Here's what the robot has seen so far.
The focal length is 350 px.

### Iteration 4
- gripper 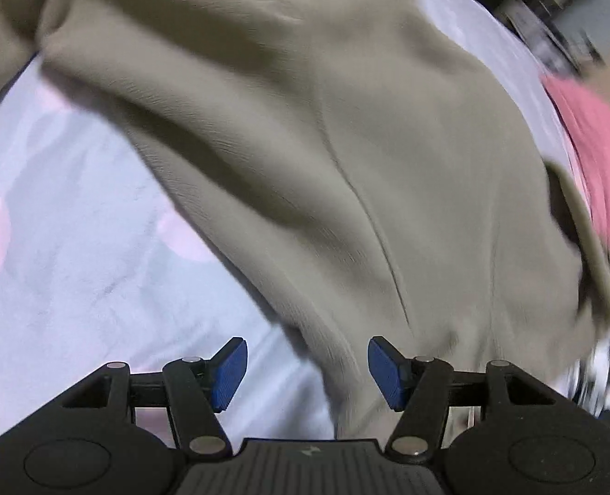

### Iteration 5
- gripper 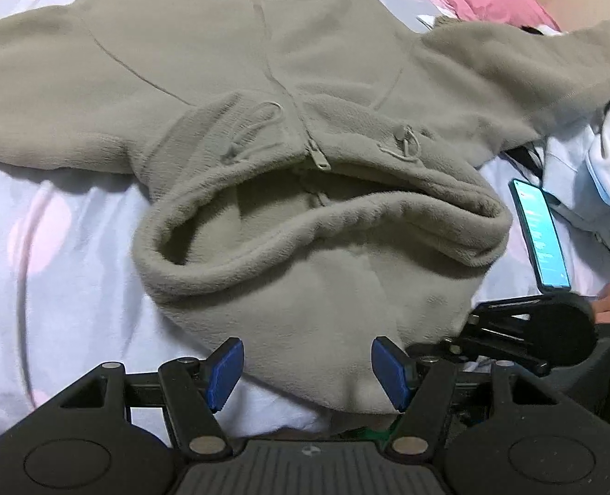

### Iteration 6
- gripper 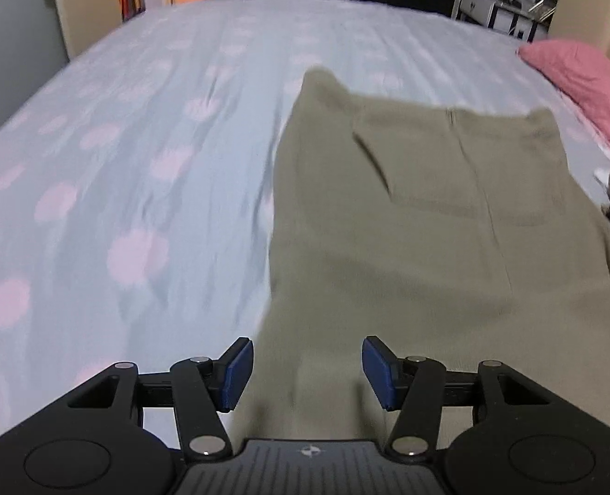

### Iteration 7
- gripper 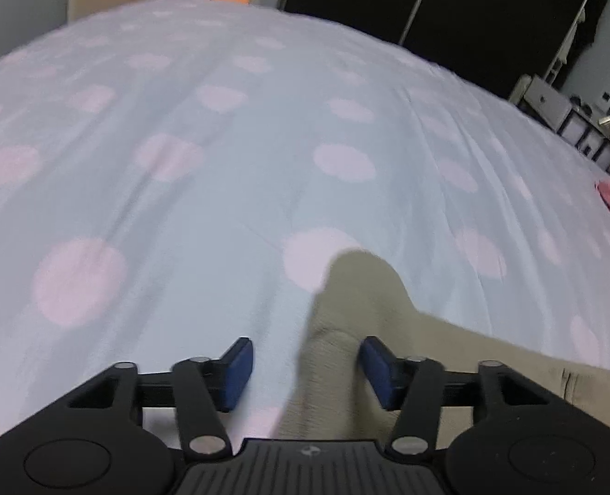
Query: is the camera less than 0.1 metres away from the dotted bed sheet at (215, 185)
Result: Nope.
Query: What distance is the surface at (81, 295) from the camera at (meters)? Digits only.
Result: 0.177
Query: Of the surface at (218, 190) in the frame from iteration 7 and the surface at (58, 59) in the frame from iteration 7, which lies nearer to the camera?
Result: surface at (218, 190) in the frame from iteration 7
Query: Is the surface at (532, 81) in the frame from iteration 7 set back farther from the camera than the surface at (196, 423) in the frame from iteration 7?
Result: Yep.
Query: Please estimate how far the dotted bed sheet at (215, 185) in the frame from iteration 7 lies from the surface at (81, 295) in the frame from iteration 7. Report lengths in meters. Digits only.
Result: 0.137
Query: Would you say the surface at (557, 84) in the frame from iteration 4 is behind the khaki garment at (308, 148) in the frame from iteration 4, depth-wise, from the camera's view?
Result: Yep.
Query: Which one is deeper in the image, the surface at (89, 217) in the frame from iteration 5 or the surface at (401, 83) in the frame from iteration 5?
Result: surface at (401, 83) in the frame from iteration 5
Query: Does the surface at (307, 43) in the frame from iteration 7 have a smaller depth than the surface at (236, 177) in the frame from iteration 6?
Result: Nope.
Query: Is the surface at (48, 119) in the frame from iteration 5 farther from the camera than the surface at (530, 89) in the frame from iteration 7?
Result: Nope.
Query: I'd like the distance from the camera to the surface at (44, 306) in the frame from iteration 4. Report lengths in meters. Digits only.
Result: 0.174
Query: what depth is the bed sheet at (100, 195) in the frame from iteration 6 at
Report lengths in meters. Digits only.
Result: 0.376
